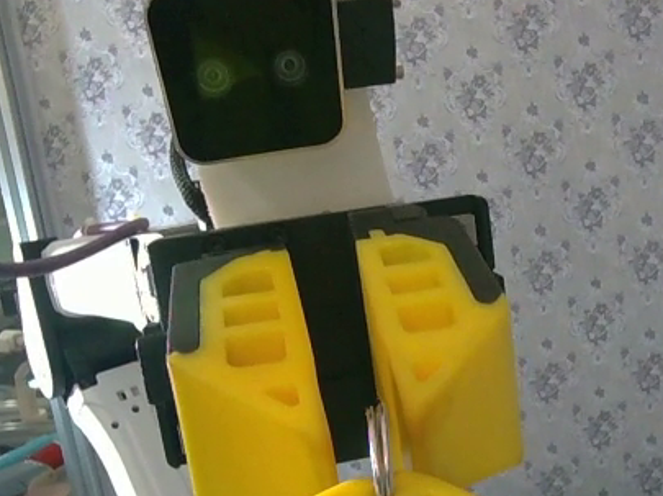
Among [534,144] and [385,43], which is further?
[534,144]

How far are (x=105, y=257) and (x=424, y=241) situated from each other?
0.287 m

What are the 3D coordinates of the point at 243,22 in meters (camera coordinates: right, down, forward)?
(-0.021, -0.053, 0.154)

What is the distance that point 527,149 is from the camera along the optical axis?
0.672m

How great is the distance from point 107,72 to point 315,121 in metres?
0.608

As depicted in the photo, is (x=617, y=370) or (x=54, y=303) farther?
(x=617, y=370)

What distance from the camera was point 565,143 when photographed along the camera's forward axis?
0.667m

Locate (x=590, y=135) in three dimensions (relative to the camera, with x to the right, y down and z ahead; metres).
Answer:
(0.275, -0.120, 0.663)

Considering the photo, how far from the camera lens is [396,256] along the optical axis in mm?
146

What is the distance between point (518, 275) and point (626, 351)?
153 millimetres

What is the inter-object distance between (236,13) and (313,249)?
0.060m

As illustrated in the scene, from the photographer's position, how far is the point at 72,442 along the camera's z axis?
76.4 centimetres

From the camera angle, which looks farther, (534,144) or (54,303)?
(534,144)

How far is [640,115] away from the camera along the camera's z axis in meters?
0.654

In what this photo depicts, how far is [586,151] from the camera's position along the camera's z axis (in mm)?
666

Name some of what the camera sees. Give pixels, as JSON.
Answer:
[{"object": "keyring", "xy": [380, 450]}]

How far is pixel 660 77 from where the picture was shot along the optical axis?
0.646 meters

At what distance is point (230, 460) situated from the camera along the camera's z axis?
106mm
